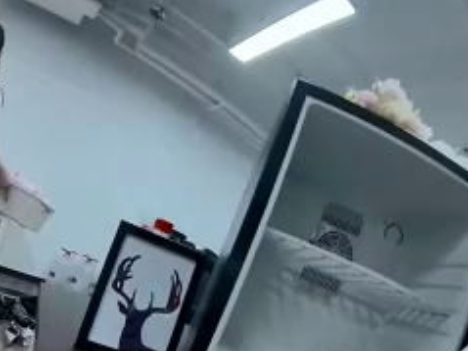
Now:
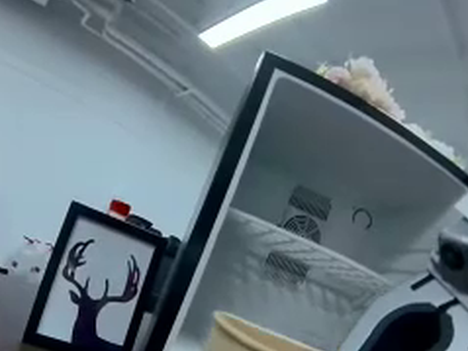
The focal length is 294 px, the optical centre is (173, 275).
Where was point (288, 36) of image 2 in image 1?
[318, 48]
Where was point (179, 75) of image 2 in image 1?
[210, 89]
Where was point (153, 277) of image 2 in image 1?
[194, 291]
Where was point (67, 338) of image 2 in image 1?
[115, 345]
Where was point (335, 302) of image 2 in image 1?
[368, 316]
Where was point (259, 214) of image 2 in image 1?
[293, 232]
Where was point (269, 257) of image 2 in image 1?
[303, 272]
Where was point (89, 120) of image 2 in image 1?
[124, 136]
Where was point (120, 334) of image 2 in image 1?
[163, 342]
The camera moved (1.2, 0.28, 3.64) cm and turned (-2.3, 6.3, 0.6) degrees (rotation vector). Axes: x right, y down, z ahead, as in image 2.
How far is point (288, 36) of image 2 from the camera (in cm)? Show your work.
Match in image 1: (318, 48)
Lens distortion: too large to triangulate
Depth by eye ≈ 271.1 cm
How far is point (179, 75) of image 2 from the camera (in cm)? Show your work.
Match in image 1: (210, 89)
Lens distortion: too large to triangulate
Depth by eye ≈ 301.7 cm
